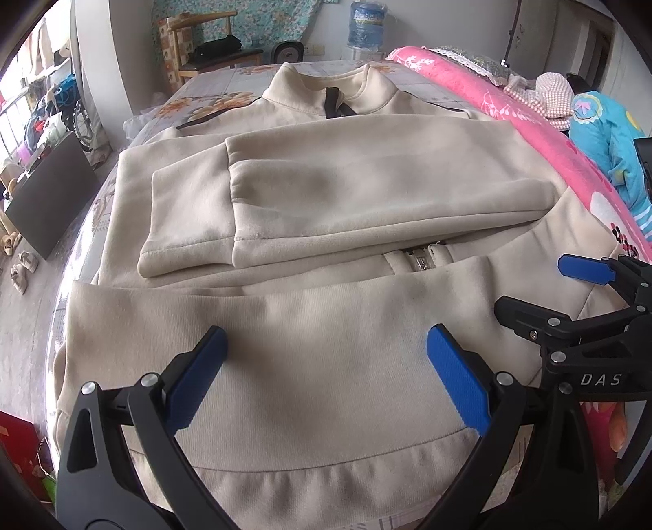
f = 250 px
depth at the spot at pixel (270,409)	9.5 cm
camera depth of the pink blanket at pixel (509,114)	32.0 cm
depth at the beige jacket at pixel (326,195)	17.1 cm
3D distance between the bed at pixel (203,102) and the spot at pixel (414,90)	37.9 cm
distance camera to the bed at pixel (203,102)	31.7 cm
